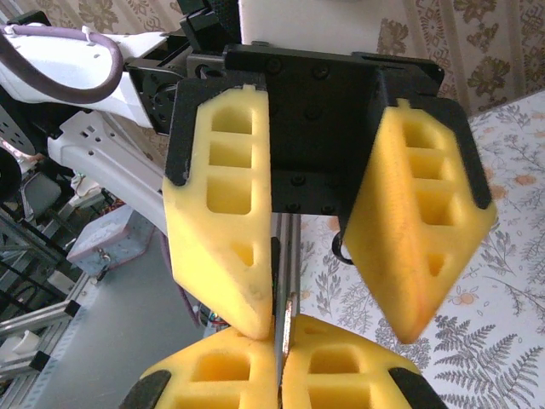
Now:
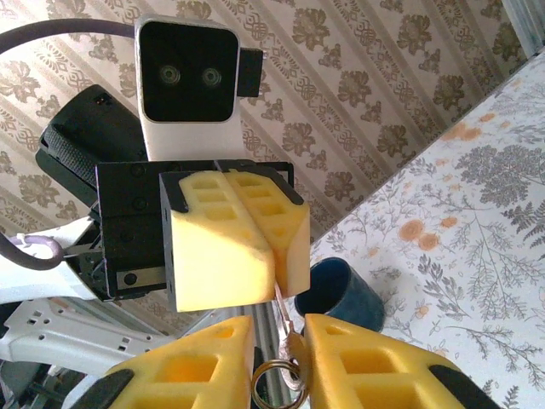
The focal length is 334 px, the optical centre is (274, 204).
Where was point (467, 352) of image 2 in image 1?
[499, 304]
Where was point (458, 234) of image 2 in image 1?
[531, 195]
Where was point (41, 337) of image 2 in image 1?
[90, 153]
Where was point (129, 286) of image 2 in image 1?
moved
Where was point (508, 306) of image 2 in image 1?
out of view
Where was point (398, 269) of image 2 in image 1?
hidden
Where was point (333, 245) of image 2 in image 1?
hidden
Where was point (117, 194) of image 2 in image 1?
moved
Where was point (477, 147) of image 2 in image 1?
out of view
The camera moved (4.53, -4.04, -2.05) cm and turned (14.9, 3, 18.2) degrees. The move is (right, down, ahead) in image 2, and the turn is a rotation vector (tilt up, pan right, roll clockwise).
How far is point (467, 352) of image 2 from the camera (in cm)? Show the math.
Match in image 1: (499, 304)
Lens distortion: small
Without the rotation = (499, 304) rotated by (-14.9, -3, -18.2) degrees = (527, 320)
Shift in x = 527 - 467 = 60 px
Pixels from centre = 527 - 274 = 253 px
Depth = (focal length * move right - pixels from centre * move ahead) / shift = (334 * 4.53 - 253 * (-2.05)) / 60 = (1513.02 - (-518.65)) / 60 = 2031.67 / 60 = 33.9 cm
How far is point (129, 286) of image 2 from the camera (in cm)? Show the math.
Match in image 1: it moved, so can't triangulate
Estimated depth ~ 16.2 cm
